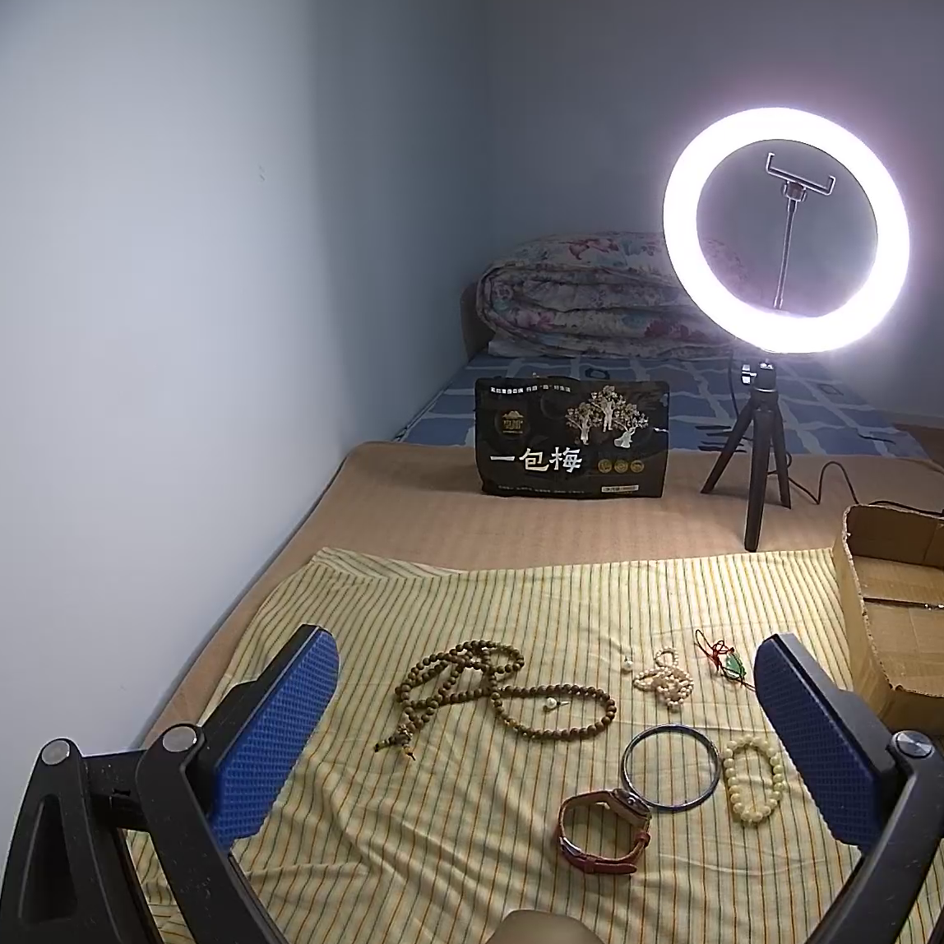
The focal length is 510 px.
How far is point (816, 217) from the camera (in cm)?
142.1
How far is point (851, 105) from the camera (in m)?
1.16
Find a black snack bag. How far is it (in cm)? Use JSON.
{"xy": [546, 436], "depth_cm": 61.4}
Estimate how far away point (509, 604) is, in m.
0.46
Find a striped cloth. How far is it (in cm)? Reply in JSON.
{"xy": [386, 863], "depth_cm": 24.3}
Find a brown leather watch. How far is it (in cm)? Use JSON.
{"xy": [619, 803], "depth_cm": 27.2}
